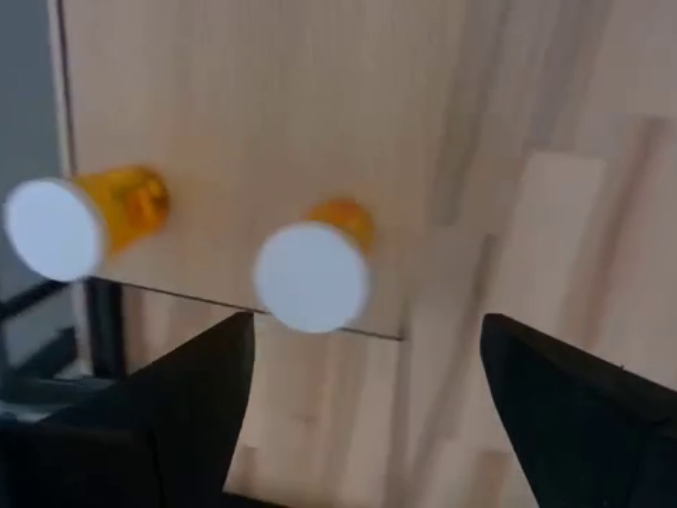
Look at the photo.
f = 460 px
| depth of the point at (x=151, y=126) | 236 millimeters. |
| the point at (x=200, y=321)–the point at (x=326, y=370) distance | 97 millimeters. |
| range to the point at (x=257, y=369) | 333 millimeters. |
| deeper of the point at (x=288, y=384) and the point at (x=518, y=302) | The point at (x=288, y=384). |
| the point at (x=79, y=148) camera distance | 248 millimeters. |
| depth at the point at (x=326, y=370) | 323 millimeters. |
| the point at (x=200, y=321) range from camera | 328 millimeters. |
